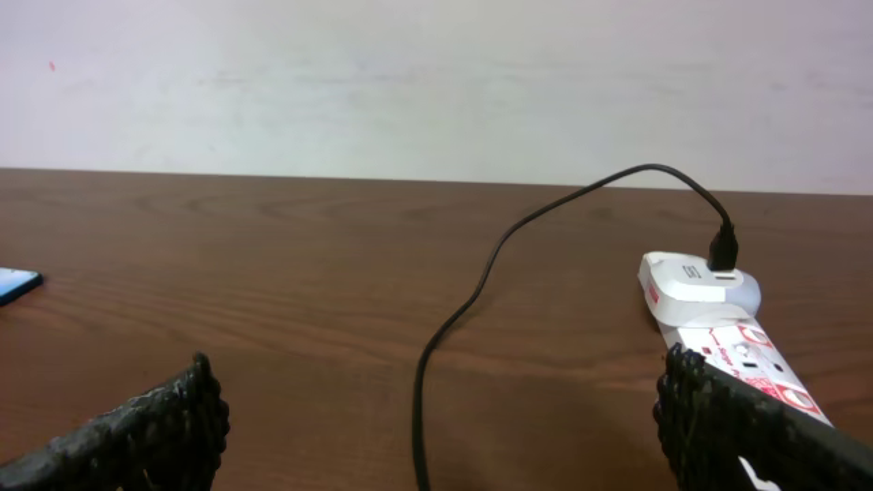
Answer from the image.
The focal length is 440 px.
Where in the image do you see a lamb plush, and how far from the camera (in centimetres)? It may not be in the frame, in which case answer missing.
missing
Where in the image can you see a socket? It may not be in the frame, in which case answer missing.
(716, 321)
